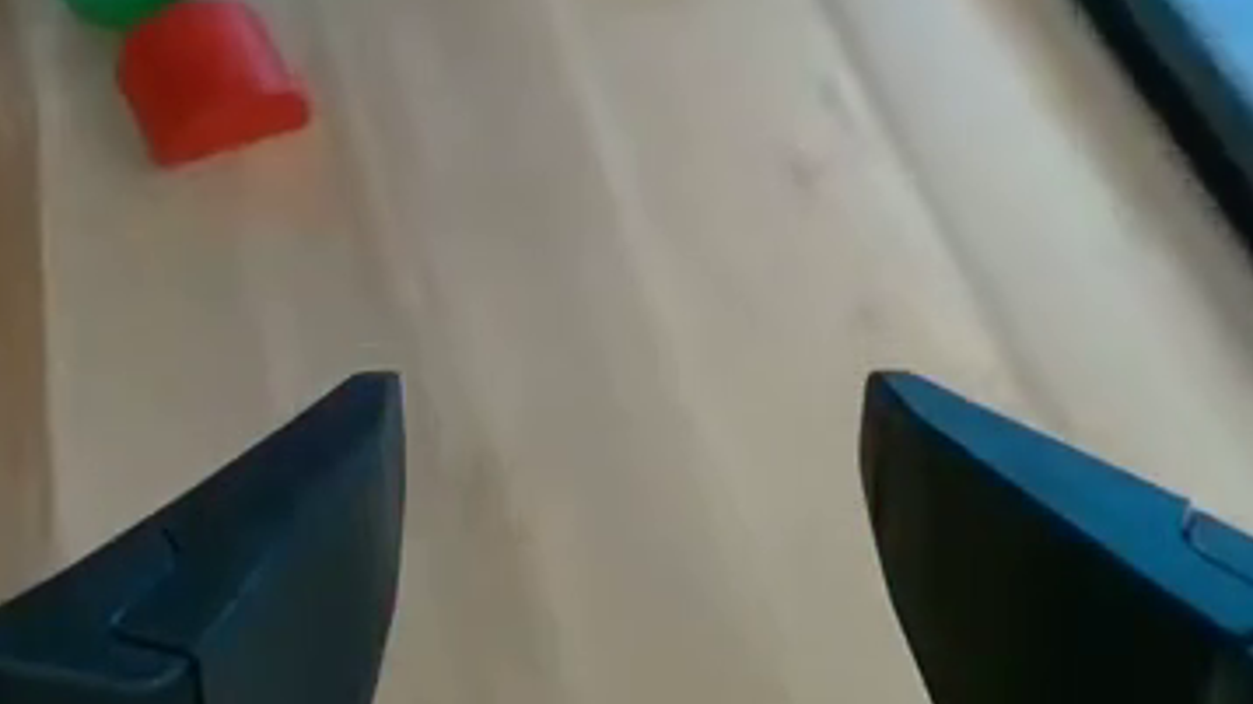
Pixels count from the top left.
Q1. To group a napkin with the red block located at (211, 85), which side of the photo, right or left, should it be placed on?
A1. Left.

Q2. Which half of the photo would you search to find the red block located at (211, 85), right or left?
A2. Left.

